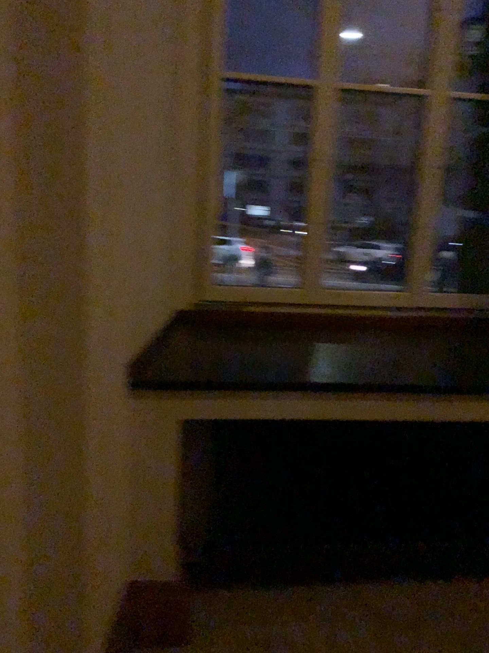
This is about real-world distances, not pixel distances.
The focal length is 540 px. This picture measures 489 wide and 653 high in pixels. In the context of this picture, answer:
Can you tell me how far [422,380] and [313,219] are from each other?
1.08 metres

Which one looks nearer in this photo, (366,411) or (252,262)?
(366,411)

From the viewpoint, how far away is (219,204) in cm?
260

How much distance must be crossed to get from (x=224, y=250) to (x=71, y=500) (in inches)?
61.1

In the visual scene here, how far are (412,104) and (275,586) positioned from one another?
225 cm

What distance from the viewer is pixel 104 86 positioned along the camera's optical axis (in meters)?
1.34

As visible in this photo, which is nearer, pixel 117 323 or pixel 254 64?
pixel 117 323

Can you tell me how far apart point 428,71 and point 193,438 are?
2.03 meters

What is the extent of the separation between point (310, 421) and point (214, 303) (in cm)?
94

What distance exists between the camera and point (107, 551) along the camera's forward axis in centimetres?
163

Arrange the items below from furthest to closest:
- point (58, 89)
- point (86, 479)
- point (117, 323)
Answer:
1. point (117, 323)
2. point (86, 479)
3. point (58, 89)

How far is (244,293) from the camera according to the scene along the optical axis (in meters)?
2.68

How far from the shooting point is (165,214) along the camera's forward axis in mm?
2447

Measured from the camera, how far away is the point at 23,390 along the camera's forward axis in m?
1.17

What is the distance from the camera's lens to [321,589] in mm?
2098

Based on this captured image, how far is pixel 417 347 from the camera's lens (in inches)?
84.5

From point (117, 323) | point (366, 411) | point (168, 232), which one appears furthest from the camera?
point (168, 232)

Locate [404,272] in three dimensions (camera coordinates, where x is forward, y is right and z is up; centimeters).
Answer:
(278, 83, 24)

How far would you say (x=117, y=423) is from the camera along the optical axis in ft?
5.45

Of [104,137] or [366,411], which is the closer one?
[104,137]

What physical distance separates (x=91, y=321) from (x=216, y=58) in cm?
163

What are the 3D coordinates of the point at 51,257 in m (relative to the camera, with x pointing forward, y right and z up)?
(1.17, -0.42, 0.13)

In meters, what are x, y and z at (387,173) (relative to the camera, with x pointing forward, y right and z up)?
(2.69, 0.71, 0.72)
